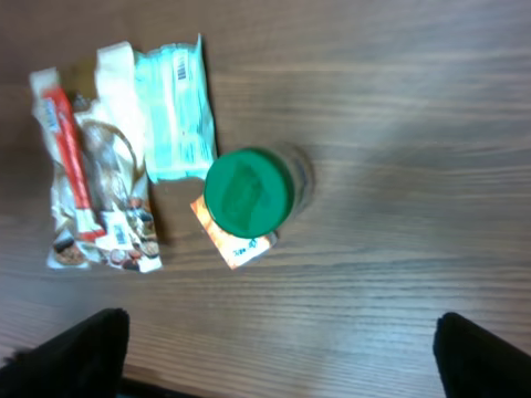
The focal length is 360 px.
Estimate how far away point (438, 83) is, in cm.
28.1
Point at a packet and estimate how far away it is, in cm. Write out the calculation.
Location: (89, 115)
Edges: (81, 61), (104, 263)
Size in pixels = √((104 − 81)² + (263 − 61)²) = 203 px
True size ≈ 21.7 cm
Depth = focal length × true size / size in pixels = 360 × 21.7 / 203 = 38.5 cm
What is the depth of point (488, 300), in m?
0.301
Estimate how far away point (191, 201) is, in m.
0.375
